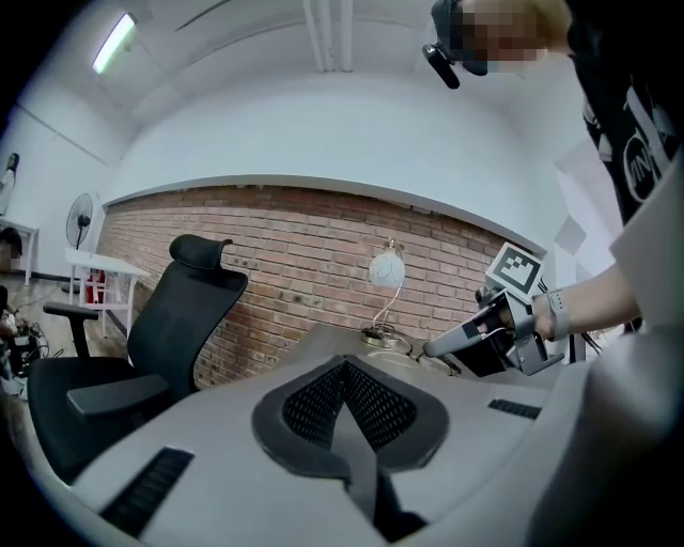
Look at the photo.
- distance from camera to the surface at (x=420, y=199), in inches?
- That's 27.8 in.
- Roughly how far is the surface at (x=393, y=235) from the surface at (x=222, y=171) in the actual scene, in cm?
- Just about 108.6 cm.
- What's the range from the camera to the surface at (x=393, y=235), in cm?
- The surface at (x=393, y=235) sits about 80.9 cm away.
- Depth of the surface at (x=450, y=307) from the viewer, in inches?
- Maybe 29.8 in.
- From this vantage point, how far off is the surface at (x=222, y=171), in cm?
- 74.9 cm, roughly.
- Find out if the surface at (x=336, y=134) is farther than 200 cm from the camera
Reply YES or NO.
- NO.
